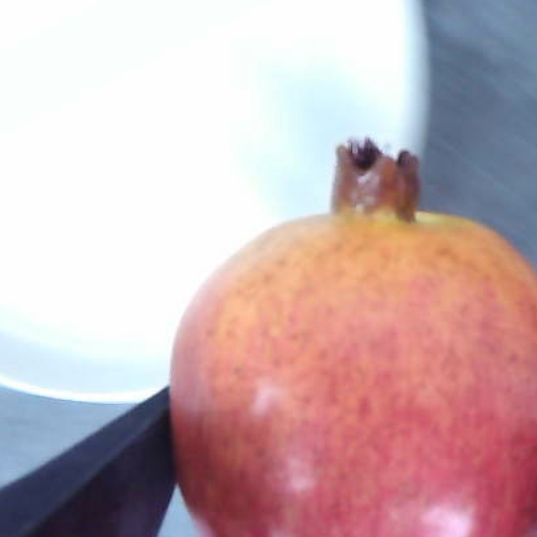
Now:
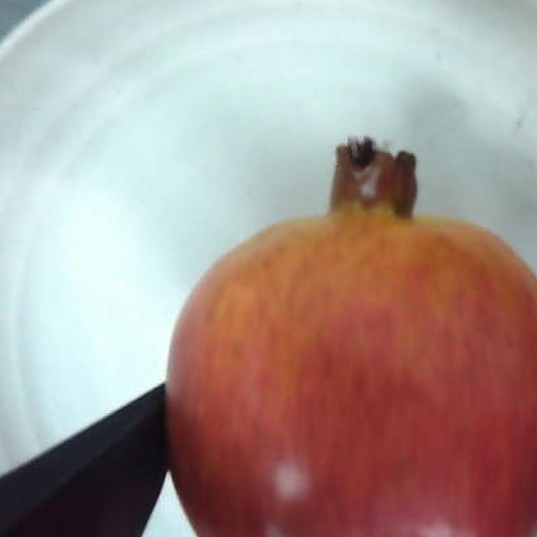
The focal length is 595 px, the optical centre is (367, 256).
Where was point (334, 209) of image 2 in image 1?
moved
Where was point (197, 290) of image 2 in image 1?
moved
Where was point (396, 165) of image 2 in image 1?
moved
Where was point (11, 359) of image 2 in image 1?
out of view
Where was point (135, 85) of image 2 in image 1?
out of view
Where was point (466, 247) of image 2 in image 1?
moved
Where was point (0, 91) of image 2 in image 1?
out of view
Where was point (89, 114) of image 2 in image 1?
out of view
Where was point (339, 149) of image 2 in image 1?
moved
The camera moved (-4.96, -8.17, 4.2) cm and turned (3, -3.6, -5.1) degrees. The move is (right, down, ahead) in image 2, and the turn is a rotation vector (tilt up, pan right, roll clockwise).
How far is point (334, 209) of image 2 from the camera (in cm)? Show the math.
In image 1: it moved, so can't triangulate
Depth by eye ≈ 10.8 cm
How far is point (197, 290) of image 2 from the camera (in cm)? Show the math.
In image 1: it moved, so can't triangulate
Depth by eye ≈ 10.6 cm
